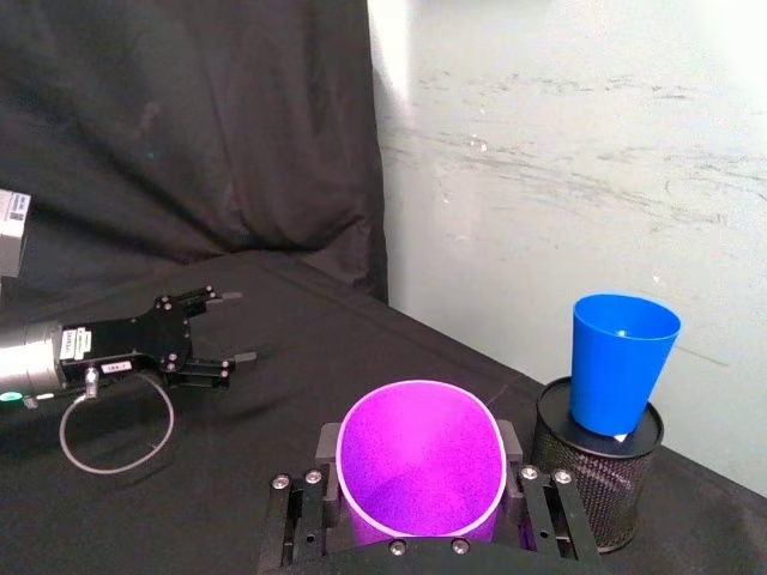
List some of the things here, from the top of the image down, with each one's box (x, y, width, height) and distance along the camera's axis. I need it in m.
1. blue plastic cup: [570, 295, 111, 141], 0.276 m
2. black mesh container: [532, 377, 132, 176], 0.304 m

